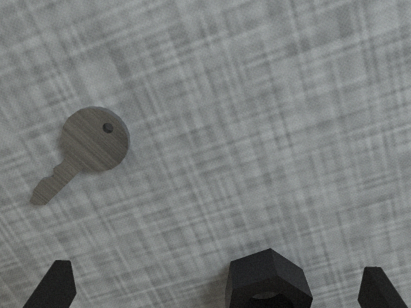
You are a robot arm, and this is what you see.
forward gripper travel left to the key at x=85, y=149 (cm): 3.7
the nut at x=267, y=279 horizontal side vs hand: right
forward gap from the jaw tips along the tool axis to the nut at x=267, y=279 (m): 0.024
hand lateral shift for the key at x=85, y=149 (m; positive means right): -0.049
